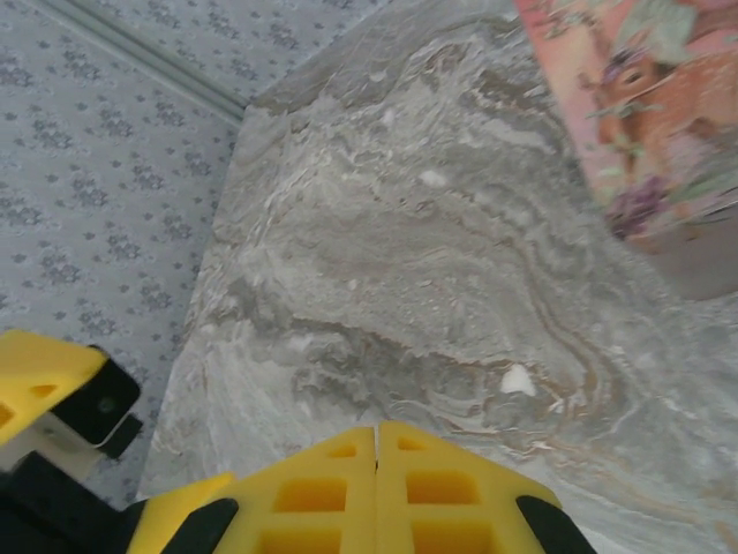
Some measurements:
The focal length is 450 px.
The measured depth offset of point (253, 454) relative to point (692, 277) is 242 mm.
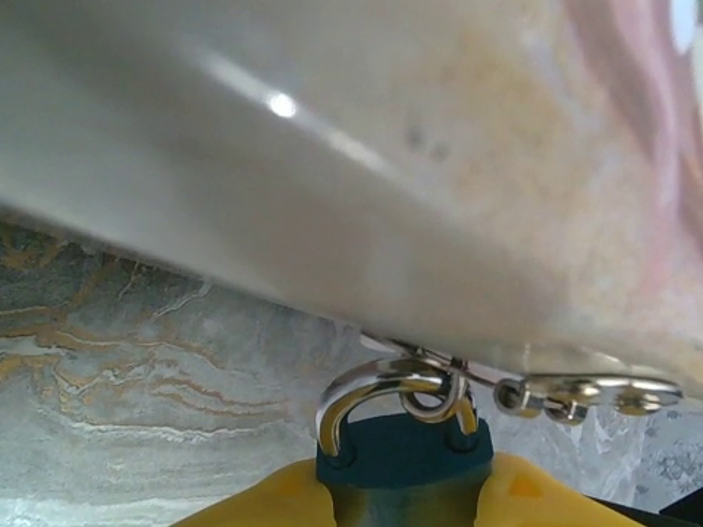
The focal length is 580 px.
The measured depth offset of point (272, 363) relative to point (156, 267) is 28 mm.
